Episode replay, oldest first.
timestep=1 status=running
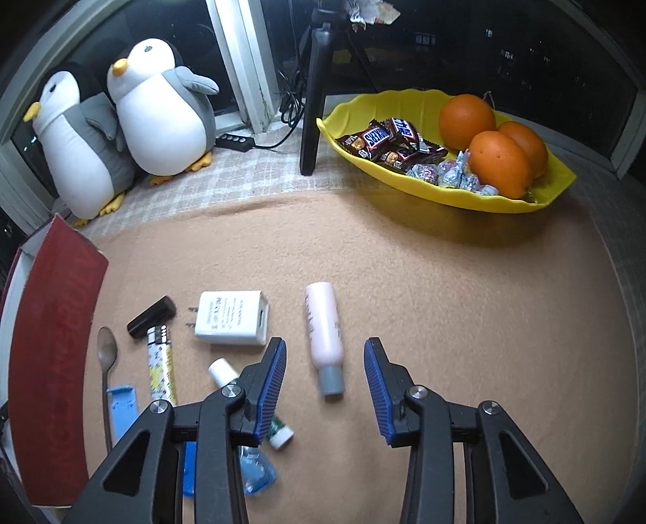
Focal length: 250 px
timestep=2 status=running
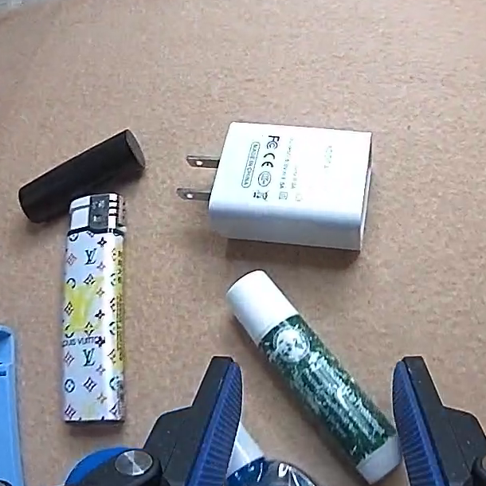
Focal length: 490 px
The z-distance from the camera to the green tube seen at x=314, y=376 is 133 mm.
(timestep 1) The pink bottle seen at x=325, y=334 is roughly 19 mm across.
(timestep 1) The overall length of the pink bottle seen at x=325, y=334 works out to 75 mm.
